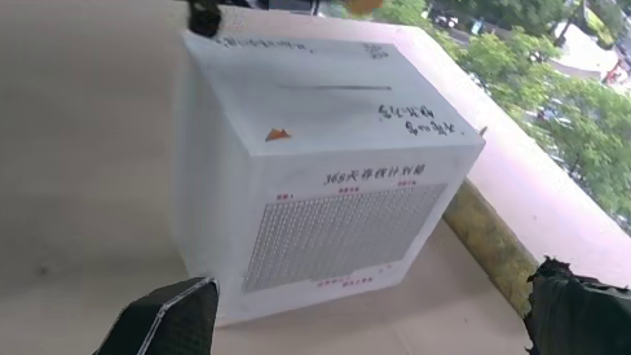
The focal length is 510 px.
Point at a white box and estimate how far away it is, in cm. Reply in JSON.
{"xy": [321, 211], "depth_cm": 31.5}
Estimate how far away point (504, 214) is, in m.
0.538
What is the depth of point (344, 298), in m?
0.392
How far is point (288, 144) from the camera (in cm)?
27.0
